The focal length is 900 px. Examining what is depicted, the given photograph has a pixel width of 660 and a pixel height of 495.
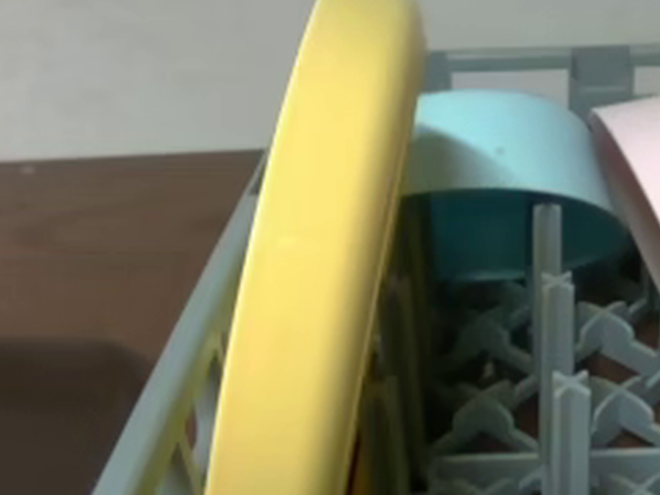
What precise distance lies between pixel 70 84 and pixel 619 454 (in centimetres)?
44.8

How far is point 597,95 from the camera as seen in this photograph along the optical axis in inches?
18.08

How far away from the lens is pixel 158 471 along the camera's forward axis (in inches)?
8.97

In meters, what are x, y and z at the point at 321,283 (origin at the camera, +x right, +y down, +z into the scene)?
(-0.001, 0.007, 0.170)

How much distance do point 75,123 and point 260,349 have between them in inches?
19.76

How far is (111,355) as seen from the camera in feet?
1.43

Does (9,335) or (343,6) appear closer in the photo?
(343,6)

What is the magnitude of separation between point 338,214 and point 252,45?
443mm

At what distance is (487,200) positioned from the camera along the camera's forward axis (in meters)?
0.32

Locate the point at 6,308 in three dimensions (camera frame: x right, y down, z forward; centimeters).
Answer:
(-15.9, 3.1, 49.2)

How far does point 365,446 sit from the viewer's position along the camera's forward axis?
24.5cm

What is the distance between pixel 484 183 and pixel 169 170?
0.35 m

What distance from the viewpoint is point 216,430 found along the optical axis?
168 millimetres

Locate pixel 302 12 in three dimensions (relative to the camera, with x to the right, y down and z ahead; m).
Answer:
(-0.015, -0.147, 0.582)

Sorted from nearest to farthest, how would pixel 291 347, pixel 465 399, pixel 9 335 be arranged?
pixel 291 347
pixel 465 399
pixel 9 335

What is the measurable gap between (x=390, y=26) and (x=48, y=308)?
0.33 meters

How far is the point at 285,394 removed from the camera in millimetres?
168

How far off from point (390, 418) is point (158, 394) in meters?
0.06

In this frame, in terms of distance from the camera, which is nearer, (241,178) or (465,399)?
(465,399)

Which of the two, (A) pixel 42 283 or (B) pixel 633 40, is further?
(B) pixel 633 40

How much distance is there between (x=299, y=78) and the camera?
18.6 cm

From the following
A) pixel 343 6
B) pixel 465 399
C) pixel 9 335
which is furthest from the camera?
pixel 9 335

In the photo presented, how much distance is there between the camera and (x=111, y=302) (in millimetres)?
484
